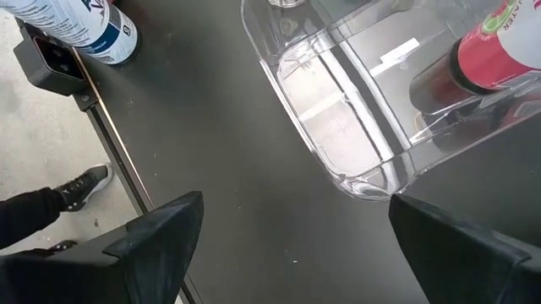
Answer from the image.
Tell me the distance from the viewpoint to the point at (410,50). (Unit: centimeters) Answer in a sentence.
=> Seen from the camera, the point at (410,50) lies at a depth of 27.0 cm.
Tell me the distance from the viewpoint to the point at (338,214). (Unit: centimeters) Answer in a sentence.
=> Seen from the camera, the point at (338,214) lies at a depth of 26.9 cm.
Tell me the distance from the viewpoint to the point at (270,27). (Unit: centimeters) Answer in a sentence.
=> Seen from the camera, the point at (270,27) lies at a depth of 28.5 cm.
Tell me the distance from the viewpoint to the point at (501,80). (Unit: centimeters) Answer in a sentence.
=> Seen from the camera, the point at (501,80) lies at a depth of 22.7 cm.
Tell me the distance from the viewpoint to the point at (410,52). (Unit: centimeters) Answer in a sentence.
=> Seen from the camera, the point at (410,52) lies at a depth of 27.0 cm.
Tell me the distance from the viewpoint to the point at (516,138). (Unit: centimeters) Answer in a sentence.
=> Seen from the camera, the point at (516,138) lies at a depth of 25.6 cm.
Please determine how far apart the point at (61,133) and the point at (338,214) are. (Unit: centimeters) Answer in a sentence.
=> The point at (338,214) lies at a distance from the point at (61,133) of about 134.3 cm.
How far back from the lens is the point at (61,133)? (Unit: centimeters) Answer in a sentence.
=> The distance from the camera to the point at (61,133) is 118.0 cm.
